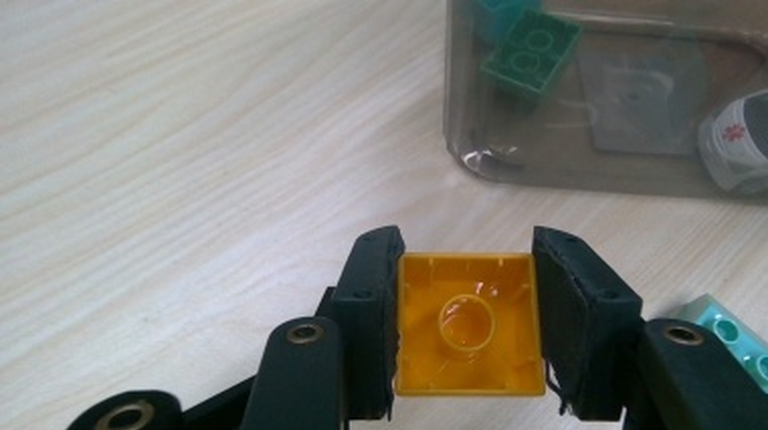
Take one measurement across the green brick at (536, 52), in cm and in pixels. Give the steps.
Real span ≈ 3.1 cm
Opposite edges: (510, 32), (558, 69)
Span in the image = √((558 - 510)² + (69 - 32)²) = 61 px
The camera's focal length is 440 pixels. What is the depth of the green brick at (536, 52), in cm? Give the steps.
Distance = focal length × real span / span in the image = 440 × 3.1 / 61 = 22.4 cm
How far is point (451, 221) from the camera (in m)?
0.197
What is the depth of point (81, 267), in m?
0.178
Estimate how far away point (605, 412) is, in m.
0.078
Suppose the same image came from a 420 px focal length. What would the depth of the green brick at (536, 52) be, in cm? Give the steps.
Distance = focal length × real span / span in the image = 420 × 3.1 / 61 = 21.3 cm
